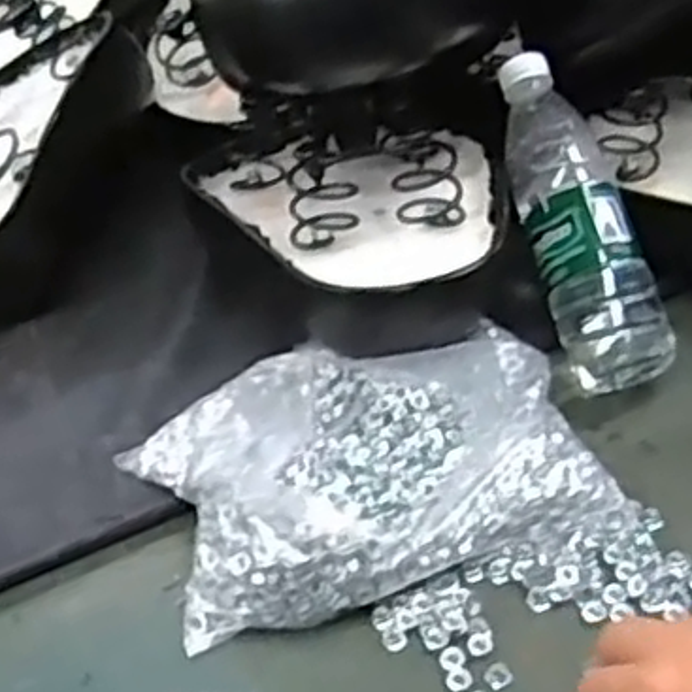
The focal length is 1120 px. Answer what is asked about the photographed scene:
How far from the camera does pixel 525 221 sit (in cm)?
71.6

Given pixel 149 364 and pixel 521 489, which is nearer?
pixel 521 489

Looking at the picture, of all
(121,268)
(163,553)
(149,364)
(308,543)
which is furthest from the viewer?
(121,268)

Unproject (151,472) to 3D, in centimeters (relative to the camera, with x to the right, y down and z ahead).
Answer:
(-11.2, 7.3, 65.1)

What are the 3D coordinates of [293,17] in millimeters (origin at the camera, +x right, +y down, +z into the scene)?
(-29, -180, 621)

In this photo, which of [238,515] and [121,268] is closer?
[238,515]

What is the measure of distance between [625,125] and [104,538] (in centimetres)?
43.7

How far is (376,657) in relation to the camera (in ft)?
1.843

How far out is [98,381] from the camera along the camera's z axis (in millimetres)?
726

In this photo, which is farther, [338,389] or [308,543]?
[338,389]

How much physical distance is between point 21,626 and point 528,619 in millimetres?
267

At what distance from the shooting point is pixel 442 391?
64.9cm

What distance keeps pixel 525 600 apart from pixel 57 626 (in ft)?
0.812

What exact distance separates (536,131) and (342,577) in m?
0.319

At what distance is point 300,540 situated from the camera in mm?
566

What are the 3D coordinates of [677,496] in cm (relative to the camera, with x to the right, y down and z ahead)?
(19.0, 8.6, 63.4)

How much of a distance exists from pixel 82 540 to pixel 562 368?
0.306 m

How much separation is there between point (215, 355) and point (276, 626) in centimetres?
21.6

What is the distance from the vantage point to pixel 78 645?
590mm

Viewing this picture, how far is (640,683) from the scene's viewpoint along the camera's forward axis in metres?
0.411

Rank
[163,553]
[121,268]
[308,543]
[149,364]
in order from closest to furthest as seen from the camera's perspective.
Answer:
1. [308,543]
2. [163,553]
3. [149,364]
4. [121,268]

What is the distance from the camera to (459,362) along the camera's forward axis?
663mm

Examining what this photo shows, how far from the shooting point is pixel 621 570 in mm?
582
